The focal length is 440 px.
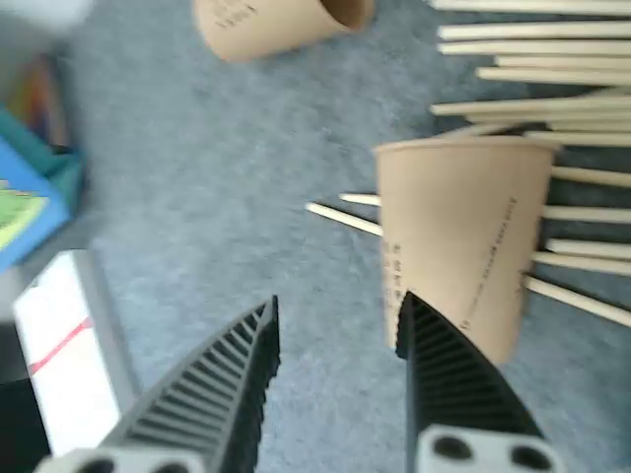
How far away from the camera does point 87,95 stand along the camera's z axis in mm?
425

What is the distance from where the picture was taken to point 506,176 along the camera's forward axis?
0.167 meters

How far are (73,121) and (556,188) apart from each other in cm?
42.5

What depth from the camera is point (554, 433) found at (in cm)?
20.3

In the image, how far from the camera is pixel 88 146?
1.373 feet

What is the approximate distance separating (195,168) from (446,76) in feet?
0.626

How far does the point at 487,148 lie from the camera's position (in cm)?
16.4

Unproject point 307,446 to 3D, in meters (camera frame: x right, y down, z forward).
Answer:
(-0.004, 0.129, 0.275)

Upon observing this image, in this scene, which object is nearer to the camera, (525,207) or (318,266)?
(525,207)

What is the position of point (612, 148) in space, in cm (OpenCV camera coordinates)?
(12.8, -3.8, 19.1)

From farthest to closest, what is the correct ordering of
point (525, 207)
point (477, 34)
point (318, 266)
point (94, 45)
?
point (94, 45) → point (318, 266) → point (477, 34) → point (525, 207)

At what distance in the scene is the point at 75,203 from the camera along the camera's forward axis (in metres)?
0.425

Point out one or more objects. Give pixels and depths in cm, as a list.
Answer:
- blue box [31, 197]: 38.7 cm

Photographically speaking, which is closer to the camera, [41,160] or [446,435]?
[446,435]

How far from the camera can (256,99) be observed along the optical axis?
0.304m

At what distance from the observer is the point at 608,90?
192 millimetres

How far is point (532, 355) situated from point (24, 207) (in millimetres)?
411

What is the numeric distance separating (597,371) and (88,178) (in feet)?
1.363
